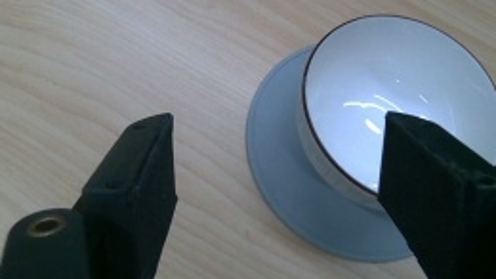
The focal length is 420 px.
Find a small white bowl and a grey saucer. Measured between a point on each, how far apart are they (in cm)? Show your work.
Small white bowl: at (386, 65), depth ≈ 24.3 cm
Grey saucer: at (350, 230), depth ≈ 26.0 cm
Difference across the image ≈ 10.2 cm
Depth difference = 26.0 − 24.3 = 1.7 cm
Distance = √(difference across the image² + depth difference²) = √(10.2² + 1.7²) = 10.3 cm
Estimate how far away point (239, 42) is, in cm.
31.6
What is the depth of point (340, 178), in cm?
21.1
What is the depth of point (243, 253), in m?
0.26
